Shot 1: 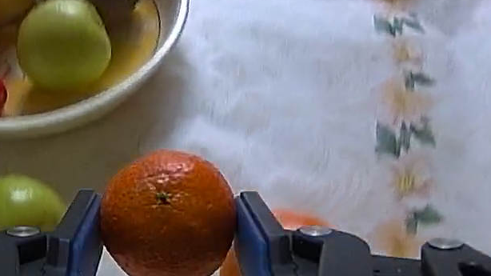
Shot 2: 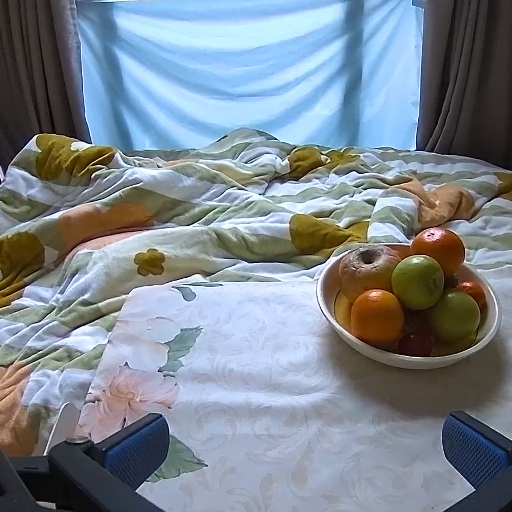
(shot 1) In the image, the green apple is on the left.
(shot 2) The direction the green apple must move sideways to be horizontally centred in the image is left.
